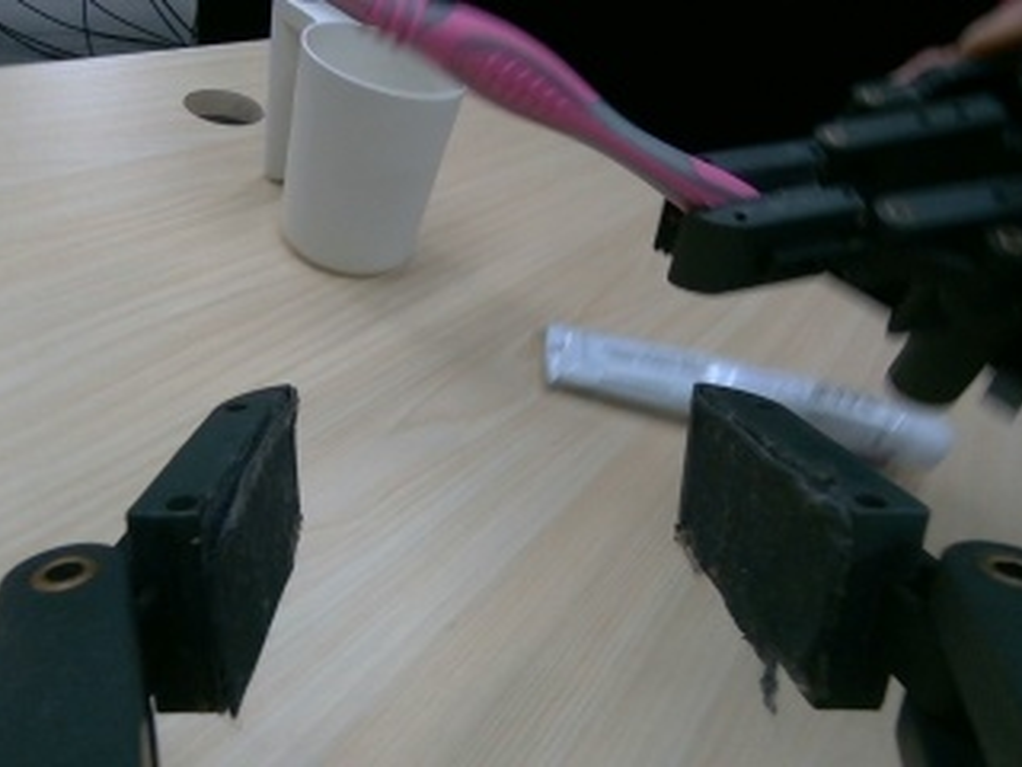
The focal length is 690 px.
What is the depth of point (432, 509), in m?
0.26
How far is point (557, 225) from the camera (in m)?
0.43
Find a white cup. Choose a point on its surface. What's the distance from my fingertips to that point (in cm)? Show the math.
Where the fingertips would meet: pixel (500, 422), depth ≈ 11.2 cm
White cup: pixel (375, 100), depth ≈ 27.5 cm
Ahead = object depth - fingertip depth = 27.5 - 11.2 = 16.3 cm
Right of the fingertips ≈ -3.4 cm
Down from the fingertips ≈ -11.9 cm
Straight-line distance = √(ahead² + right² + down²) = √(16.3² + (-3.4)² + (-11.9)²) = 20.5 cm
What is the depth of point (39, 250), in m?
0.30
